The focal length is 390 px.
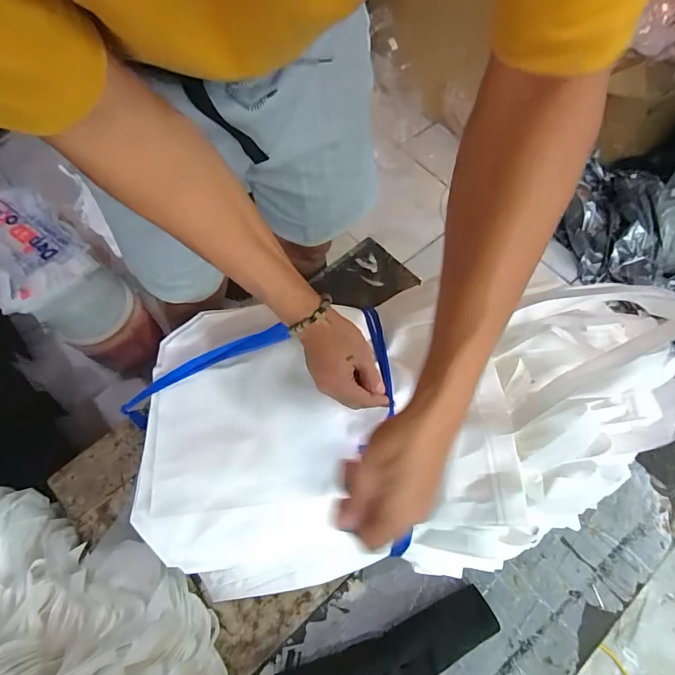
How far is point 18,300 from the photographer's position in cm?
75.3

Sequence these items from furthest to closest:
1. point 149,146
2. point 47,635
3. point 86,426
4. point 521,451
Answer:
1. point 86,426
2. point 47,635
3. point 521,451
4. point 149,146

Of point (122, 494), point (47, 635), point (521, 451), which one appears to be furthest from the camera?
point (122, 494)

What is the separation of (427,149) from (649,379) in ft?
4.05

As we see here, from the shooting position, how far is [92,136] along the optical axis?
295mm

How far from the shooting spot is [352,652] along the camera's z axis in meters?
0.51

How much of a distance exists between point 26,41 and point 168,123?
99mm

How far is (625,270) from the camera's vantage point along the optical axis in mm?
1139

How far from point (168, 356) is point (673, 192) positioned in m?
1.40

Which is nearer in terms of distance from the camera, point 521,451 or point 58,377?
point 521,451

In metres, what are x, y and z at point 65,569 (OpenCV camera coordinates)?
(-0.394, 0.339, 0.533)

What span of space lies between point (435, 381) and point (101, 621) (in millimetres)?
558

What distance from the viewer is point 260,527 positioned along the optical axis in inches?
17.01

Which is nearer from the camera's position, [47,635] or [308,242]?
[47,635]

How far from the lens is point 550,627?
518 millimetres

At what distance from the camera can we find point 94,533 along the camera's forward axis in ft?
1.95

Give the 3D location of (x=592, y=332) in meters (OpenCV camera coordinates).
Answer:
(0.303, -0.002, 0.457)

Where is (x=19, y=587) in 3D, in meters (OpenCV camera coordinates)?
(-0.417, 0.330, 0.481)

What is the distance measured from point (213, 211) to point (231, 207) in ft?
0.06

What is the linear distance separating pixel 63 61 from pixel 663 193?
1.46m

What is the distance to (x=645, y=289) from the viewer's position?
0.43 m

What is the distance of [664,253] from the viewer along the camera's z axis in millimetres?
1150
